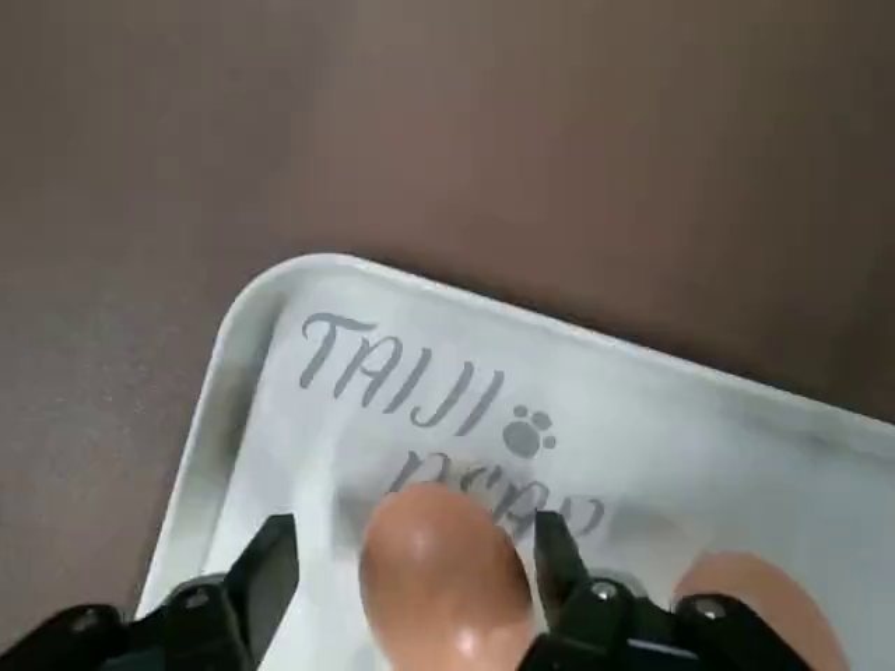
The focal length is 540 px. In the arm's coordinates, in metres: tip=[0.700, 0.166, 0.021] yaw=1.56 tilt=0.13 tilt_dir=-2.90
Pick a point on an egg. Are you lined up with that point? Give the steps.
Egg: at (444, 569)
Spot straight below the gripper: (419, 527)
Error right in the picture ≈ 0.009 m
Error up in the picture ≈ -0.002 m
Picture right, in the arm's axes = (cos(yaw), sin(yaw)) = (cos(1.56), sin(1.56)) = (0.011, 1.000)
Picture up, in the arm's axes = (-sin(yaw), cos(yaw)) = (-1.000, 0.011)
Move = error right × picture right + error up × picture up = 0.009 × (0.011, 1.000) + (-0.002) × (-1.000, 0.011) = (0.002, 0.009) m
New position = tip + move = (0.700, 0.166) + (0.002, 0.009) = (0.702, 0.175) m
Length of the move = √(0.002² + 0.009²) = 0.009 m
Lined up (within 0.02 m)? 0.009 < 0.02, so yes
